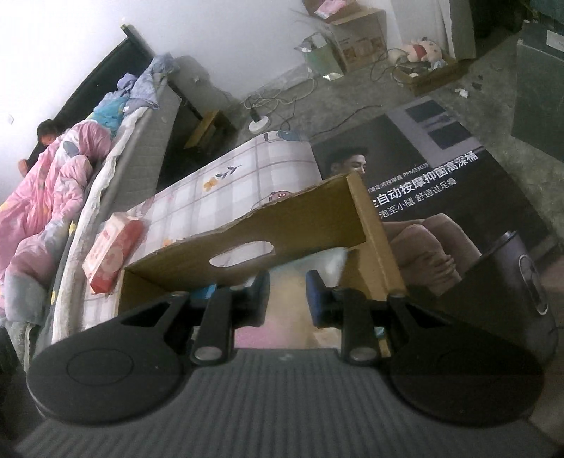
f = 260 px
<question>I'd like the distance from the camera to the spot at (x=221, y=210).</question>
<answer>About 42.9 cm</answer>
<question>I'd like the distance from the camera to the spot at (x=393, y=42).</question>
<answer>About 111.8 cm</answer>
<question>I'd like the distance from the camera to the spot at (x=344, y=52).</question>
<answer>About 125.9 cm</answer>
